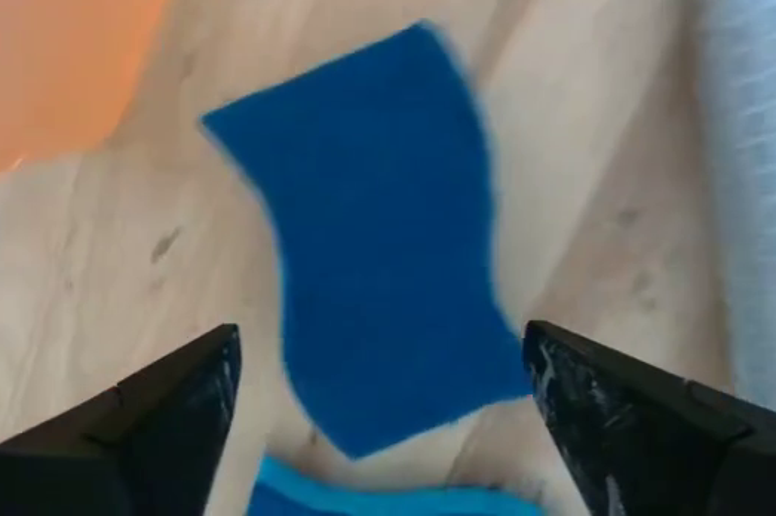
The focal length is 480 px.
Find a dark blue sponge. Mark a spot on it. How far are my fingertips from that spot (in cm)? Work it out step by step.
Where the fingertips would meet: at (379, 338), depth ≈ 11.0 cm
Dark blue sponge: at (385, 236), depth ≈ 14.4 cm
Forward = object depth - fingertip depth = 14.4 - 11.0 = 3.4 cm
Right of the fingertips ≈ 0.5 cm
Down from the fingertips ≈ -2.4 cm
Total distance = √(forward² + right² + down²) = √(3.4² + 0.5² + (-2.4)²) = 4.2 cm
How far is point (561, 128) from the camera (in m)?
0.137
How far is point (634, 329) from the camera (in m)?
0.149
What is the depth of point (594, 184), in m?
0.140
